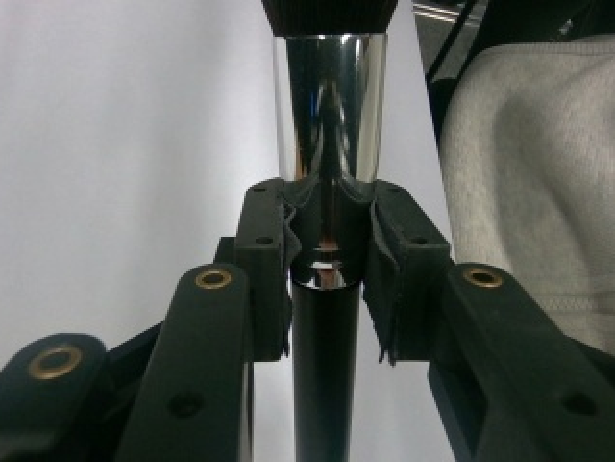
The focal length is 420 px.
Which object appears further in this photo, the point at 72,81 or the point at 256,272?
the point at 72,81

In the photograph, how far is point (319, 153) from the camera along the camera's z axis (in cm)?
7.8

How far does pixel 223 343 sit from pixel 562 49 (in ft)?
1.047

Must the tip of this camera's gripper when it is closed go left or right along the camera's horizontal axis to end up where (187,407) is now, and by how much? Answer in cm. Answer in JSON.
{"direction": "left", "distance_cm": 2.1}

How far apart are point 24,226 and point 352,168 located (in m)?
0.150

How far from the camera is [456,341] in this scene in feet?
0.236

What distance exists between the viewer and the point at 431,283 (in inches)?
3.14

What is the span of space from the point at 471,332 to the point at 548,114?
0.235 metres

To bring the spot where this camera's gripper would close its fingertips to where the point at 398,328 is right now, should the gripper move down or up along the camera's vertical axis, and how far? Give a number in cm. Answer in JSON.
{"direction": "down", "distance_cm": 1.7}

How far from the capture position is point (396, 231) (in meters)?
0.083

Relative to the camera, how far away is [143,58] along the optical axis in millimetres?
206

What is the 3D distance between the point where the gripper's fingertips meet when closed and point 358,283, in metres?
0.019

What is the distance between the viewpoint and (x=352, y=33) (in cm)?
7.3

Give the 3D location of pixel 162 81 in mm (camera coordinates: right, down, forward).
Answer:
(-72, -74, 204)

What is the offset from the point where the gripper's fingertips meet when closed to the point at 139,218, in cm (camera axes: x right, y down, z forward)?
(-7.9, -0.7, 6.6)

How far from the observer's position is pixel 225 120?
0.205 m

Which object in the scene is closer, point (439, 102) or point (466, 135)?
point (466, 135)

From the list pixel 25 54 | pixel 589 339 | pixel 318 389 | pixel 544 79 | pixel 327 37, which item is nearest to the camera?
pixel 327 37

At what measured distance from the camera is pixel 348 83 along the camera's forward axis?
0.074m

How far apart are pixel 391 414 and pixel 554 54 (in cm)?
25.7

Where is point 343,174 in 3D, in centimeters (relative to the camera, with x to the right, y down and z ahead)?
(0.7, -1.1, 8.1)

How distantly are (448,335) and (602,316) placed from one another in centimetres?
18.7

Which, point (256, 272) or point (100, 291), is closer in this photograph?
point (256, 272)

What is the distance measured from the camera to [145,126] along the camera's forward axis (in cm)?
19.4

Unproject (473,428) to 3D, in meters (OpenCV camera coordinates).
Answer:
(0.026, 0.031, 0.066)

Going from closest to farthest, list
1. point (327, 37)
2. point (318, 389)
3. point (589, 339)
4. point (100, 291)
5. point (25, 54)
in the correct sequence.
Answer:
point (327, 37), point (318, 389), point (100, 291), point (25, 54), point (589, 339)

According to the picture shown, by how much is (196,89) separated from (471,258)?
0.570 feet
